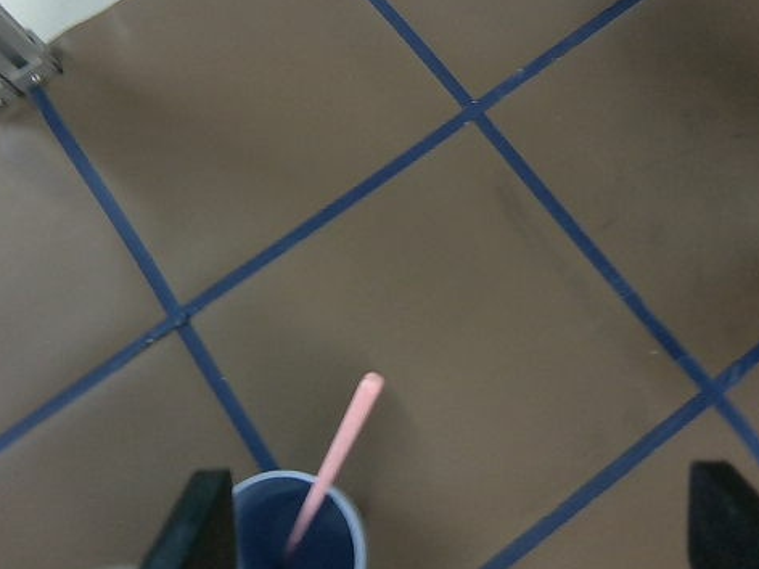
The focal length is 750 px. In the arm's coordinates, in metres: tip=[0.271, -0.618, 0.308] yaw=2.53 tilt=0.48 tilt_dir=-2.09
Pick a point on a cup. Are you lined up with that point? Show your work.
Cup: at (327, 566)
Going straight down, the gripper lands at: (452, 490)
Gap right in the image ≈ -0.075 m
Gap up in the image ≈ -0.040 m
Image right, in the arm's axes = (cos(yaw), sin(yaw)) = (cos(2.53), sin(2.53)) = (-0.819, 0.574)
Image up, in the arm's axes = (-sin(yaw), cos(yaw)) = (-0.574, -0.819)
Move = gap right × image right + gap up × image up = -0.075 × (-0.819, 0.574) + (-0.040) × (-0.574, -0.819) = (0.084, -0.010) m
Goal = tip + move = (0.271, -0.618) + (0.084, -0.010) = (0.355, -0.628) m
Length of the move = √(0.084² + (-0.010)²) = 0.085 m
Lined up (within 0.02 m)? 0.085 ≥ 0.02, so no
